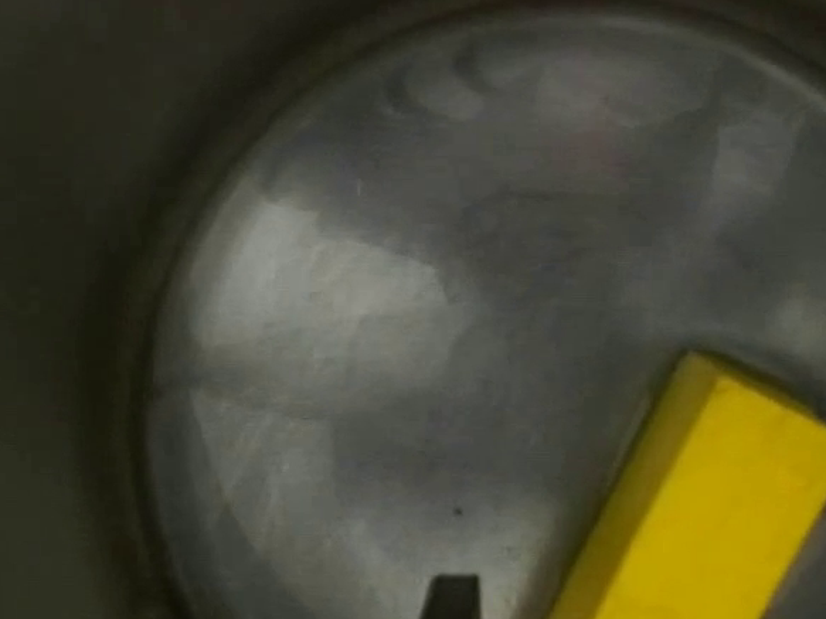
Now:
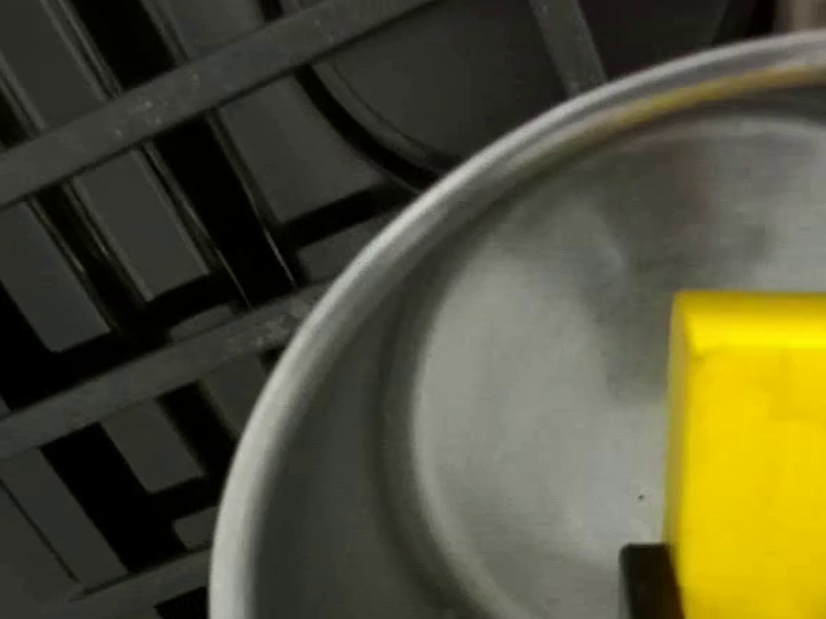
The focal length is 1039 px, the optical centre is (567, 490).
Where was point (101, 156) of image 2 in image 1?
out of view
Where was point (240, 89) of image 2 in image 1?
out of view
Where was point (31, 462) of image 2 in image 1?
out of view
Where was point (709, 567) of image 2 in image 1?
moved
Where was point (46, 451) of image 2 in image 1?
out of view
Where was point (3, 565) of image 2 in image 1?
out of view
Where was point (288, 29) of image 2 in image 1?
out of view
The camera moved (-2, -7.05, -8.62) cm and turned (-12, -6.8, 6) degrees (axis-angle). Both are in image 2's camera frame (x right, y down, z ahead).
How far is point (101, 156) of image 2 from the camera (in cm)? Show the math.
In image 1: out of view, so can't triangulate
Estimated depth: about 22.1 cm
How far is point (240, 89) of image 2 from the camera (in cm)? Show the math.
In image 1: out of view, so can't triangulate
Estimated depth: about 21.5 cm
